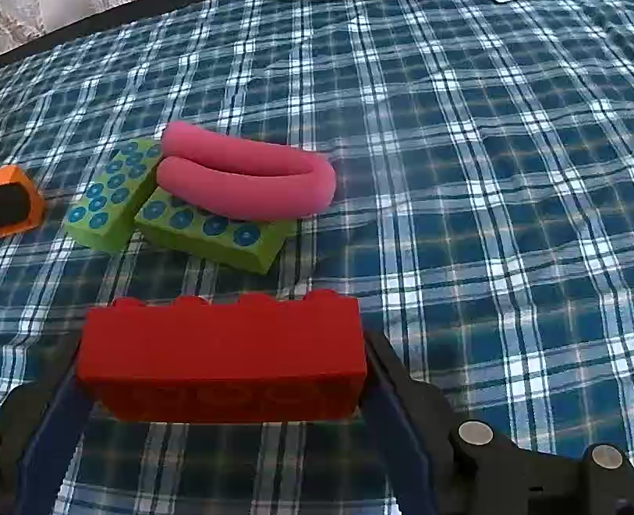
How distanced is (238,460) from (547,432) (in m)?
0.09

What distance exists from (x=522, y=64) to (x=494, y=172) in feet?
0.29

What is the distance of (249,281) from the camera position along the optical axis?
0.586 ft

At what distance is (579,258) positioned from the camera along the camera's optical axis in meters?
0.16

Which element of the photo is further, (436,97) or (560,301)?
(436,97)

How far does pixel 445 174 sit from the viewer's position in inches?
7.64

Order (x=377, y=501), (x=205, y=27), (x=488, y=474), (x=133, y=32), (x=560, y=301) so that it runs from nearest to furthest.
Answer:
(x=488, y=474) → (x=377, y=501) → (x=560, y=301) → (x=205, y=27) → (x=133, y=32)

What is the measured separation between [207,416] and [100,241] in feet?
0.38

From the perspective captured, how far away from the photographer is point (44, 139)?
270 millimetres

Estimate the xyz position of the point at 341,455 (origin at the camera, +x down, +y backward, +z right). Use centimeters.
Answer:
(5.9, -13.5, 0.9)

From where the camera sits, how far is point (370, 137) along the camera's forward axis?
0.22 m

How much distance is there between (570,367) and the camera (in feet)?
0.45

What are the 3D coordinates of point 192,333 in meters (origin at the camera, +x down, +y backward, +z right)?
(0.017, -0.101, -0.027)

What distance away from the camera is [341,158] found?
21.0 cm

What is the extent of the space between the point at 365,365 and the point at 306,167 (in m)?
0.09

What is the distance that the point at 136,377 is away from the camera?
94 millimetres

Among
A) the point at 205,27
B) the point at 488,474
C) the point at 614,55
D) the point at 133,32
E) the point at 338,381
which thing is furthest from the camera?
the point at 133,32

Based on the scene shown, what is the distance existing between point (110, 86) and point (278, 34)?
122 millimetres

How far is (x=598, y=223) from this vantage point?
0.538 feet

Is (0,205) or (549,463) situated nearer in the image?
(549,463)

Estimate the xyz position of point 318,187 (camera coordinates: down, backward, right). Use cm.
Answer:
(-2.4, -16.8, 0.1)

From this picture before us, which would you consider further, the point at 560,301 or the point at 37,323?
the point at 37,323

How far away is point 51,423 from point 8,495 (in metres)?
0.02
